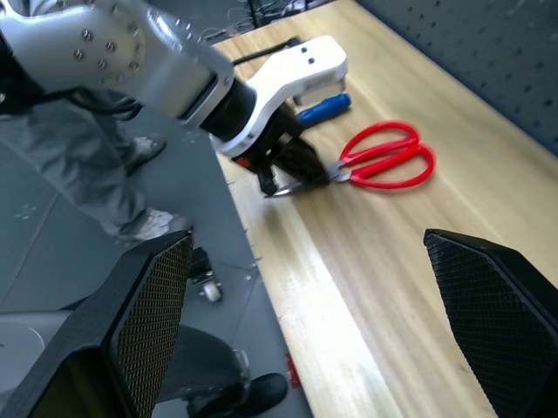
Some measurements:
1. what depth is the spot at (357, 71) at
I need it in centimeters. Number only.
44.3
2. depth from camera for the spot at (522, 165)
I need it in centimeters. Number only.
30.8
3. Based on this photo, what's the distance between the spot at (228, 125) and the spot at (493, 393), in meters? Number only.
0.225
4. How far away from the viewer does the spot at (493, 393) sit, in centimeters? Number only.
7.3
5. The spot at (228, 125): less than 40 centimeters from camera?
yes
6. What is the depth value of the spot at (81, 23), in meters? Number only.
0.180
